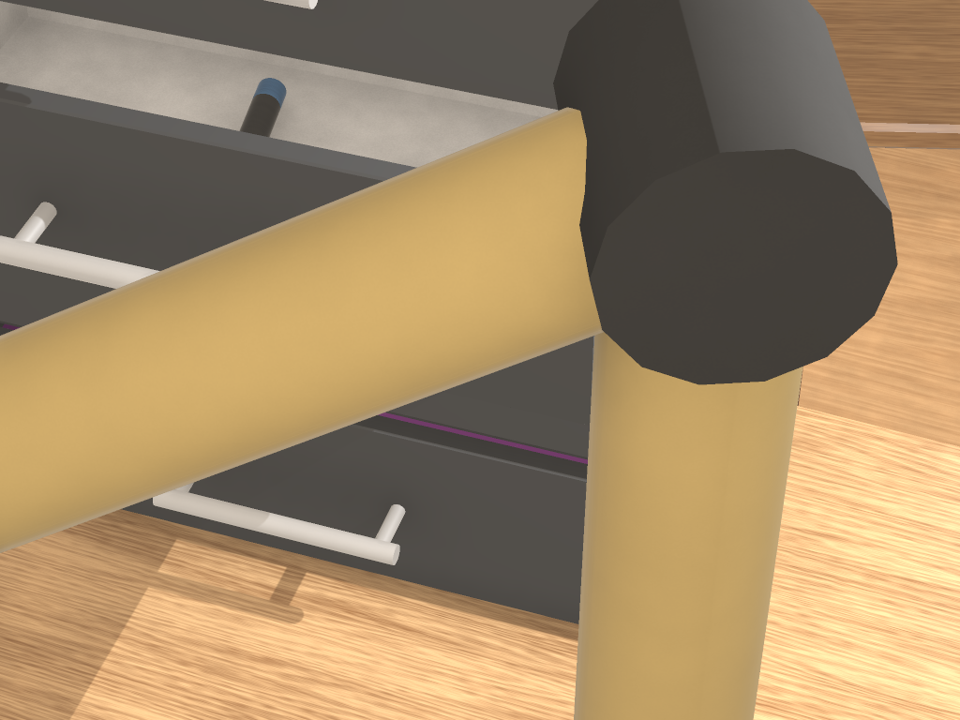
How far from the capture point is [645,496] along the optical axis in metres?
0.717

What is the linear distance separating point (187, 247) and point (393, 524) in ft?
0.857

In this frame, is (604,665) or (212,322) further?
(604,665)

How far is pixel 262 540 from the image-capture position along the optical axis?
122.1cm

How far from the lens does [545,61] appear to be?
0.876 metres

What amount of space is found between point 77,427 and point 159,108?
0.425 metres

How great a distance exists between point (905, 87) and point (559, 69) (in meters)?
1.595

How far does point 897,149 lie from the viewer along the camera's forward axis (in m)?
2.907

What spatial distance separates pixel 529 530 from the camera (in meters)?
1.145

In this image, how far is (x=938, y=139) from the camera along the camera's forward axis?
7.168 feet

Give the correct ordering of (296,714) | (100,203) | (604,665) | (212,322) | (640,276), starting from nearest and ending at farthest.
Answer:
(640,276)
(212,322)
(604,665)
(100,203)
(296,714)

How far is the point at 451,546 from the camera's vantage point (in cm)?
117.3

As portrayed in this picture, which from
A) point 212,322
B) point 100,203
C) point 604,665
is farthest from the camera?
point 100,203

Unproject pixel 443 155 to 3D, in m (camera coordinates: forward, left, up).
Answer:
(1.069, 0.017, 0.097)

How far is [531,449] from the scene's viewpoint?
1275 millimetres

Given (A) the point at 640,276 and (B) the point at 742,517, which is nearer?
(A) the point at 640,276

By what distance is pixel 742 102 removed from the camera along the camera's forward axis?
61.7 centimetres

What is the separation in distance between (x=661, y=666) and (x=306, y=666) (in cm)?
44.2

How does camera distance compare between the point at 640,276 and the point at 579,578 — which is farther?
the point at 579,578

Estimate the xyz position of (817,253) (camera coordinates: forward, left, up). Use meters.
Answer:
(0.628, -0.094, 0.030)

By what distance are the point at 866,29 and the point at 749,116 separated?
1738 mm

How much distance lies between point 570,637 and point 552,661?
0.063 feet

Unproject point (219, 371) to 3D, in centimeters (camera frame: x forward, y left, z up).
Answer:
(68.3, 7.9, -0.4)
